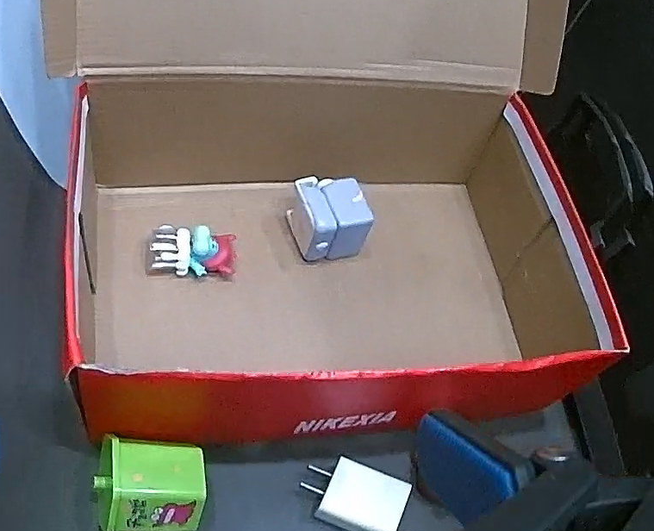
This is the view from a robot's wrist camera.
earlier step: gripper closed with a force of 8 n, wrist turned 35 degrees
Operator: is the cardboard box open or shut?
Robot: it's open, with the lid flipped back.
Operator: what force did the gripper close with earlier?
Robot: it closed with a force of 8 n.
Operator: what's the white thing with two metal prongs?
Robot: it's a plug-in power adapter, like a phone charger.
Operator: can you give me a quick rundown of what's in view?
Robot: there's a red cardboard box on a dark surface, with a small colorful toy and a grey-blue blocky object inside it. in front of the box are a green toy-like container and a white plug adapter. part of a gripper with a blue pad shows at the bottom right.
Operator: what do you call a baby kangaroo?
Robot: a baby kangaroo is called a joey.
Operator: If you measured straight from the white plug adapter @ x=361, y=496 to the red shoebox @ x=331, y=402 with a ruler, what would you get?
Robot: Roughly 7.2 cm.
